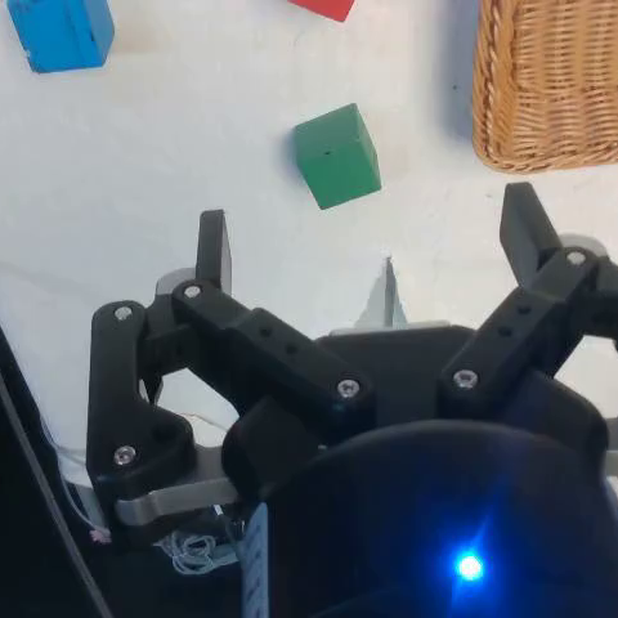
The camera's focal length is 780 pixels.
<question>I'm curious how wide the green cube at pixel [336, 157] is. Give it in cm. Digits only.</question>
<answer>5.5</answer>
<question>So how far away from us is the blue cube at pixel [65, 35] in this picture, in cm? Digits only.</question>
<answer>50.5</answer>
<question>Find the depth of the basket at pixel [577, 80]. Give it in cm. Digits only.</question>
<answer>55.8</answer>
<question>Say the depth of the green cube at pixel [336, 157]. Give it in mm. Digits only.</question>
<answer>567</answer>
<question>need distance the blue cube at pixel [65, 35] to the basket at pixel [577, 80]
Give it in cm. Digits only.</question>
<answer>35.3</answer>
